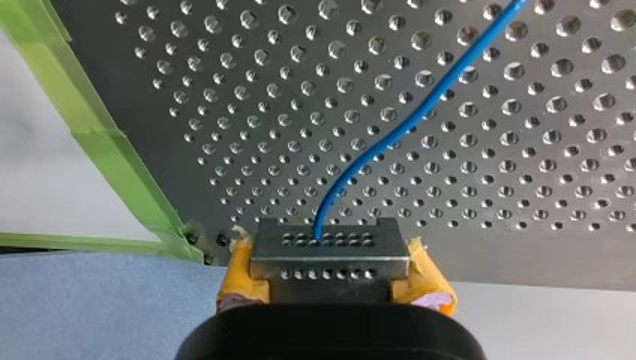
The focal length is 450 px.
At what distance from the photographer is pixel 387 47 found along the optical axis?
217 millimetres

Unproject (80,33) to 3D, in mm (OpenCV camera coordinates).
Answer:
(-133, -88, 252)

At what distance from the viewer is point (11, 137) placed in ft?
1.120

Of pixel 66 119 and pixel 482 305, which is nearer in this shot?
pixel 66 119

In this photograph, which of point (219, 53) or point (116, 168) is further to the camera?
point (116, 168)

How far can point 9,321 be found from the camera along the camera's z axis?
0.547 m

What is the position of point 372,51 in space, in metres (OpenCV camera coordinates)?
(0.026, -0.069, 0.221)

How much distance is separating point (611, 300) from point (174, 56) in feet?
1.117

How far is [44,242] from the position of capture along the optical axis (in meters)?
0.470

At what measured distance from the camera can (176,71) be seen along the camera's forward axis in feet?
0.839

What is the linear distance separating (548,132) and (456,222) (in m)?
0.087

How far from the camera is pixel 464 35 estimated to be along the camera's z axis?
205 millimetres

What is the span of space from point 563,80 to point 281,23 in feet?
0.444

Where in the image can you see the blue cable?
[405,128]

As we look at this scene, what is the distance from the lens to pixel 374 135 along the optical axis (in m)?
0.259

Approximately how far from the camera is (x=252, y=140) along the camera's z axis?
28.3cm

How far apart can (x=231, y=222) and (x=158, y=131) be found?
9.5 centimetres

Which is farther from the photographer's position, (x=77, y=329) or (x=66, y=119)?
(x=77, y=329)
